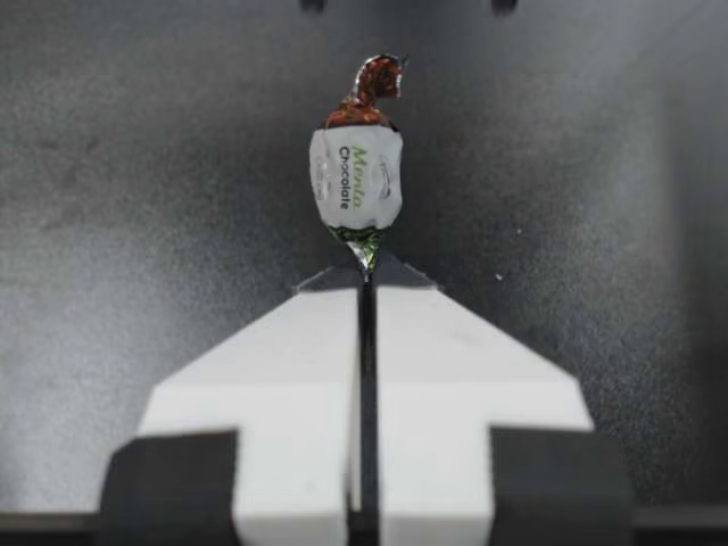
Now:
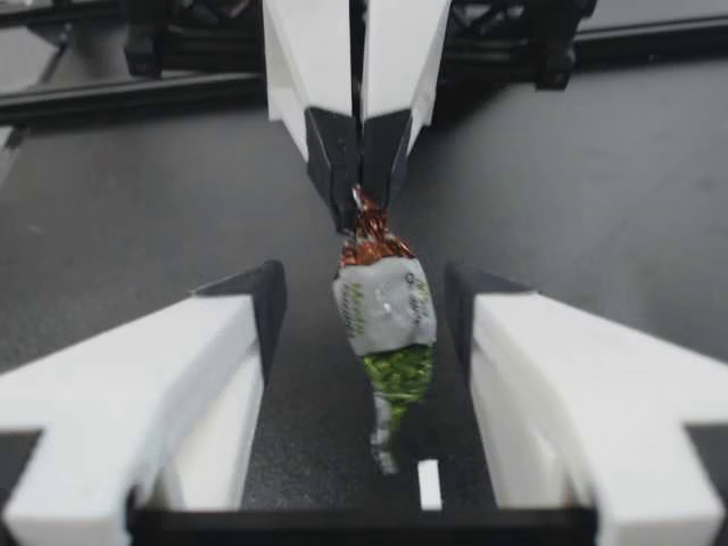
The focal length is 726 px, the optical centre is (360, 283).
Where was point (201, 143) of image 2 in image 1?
out of view
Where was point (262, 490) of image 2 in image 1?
[258, 307]
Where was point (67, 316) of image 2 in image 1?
[44, 99]
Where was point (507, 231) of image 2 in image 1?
[531, 40]
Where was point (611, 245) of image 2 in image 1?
[640, 68]
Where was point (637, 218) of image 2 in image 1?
[673, 39]
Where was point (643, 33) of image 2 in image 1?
out of view
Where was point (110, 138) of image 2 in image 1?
out of view
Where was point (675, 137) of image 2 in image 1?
out of view
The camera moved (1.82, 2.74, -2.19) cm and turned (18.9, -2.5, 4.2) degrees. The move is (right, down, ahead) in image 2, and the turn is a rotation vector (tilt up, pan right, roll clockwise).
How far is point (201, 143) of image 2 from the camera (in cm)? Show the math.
Match in image 1: out of view, so can't triangulate
Depth by eye ≈ 56.1 cm
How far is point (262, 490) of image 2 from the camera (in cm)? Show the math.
Match in image 1: (258, 307)
Lens distortion: small
With the camera's turn undone = (258, 307) rotated by (-18.9, 2.5, -4.2) degrees = (296, 565)
Parallax in y = 565 − 490 = 75 px
Pixels from centre = 565 − 283 = 282 px
Depth = (focal length × move down − pixels from centre × move ahead) ÷ parallax = (726 × 2.74 − 282 × (-2.19)) ÷ 75 = (1989.24 − (-617.58)) ÷ 75 = 2606.82 ÷ 75 = 34.8 cm
